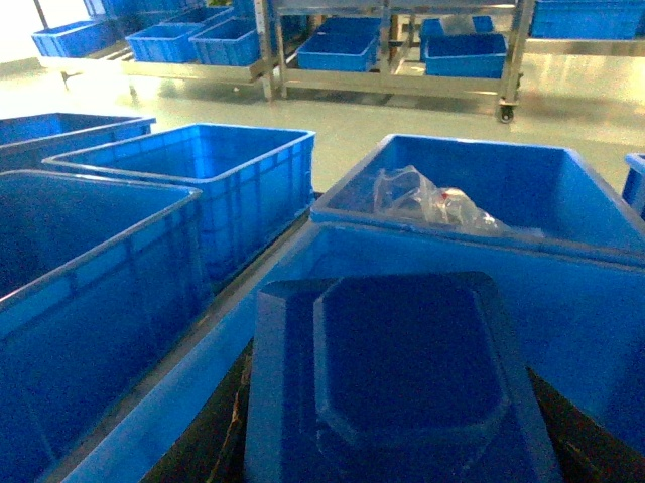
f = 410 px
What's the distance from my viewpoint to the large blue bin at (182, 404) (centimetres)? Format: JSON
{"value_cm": 21.9}
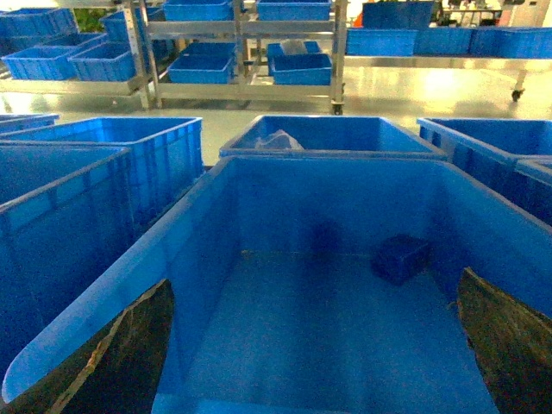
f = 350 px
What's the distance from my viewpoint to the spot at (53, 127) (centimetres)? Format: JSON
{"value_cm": 80.6}
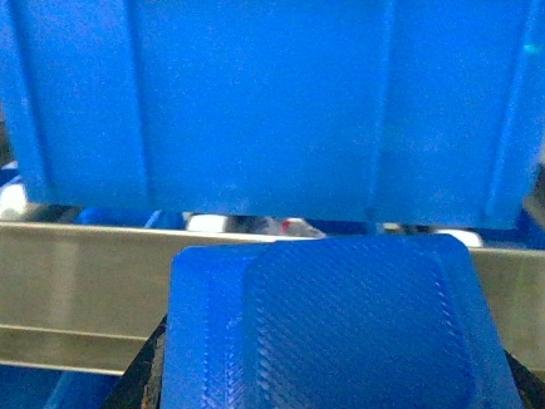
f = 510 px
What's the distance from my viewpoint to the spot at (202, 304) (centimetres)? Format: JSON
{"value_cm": 7.1}
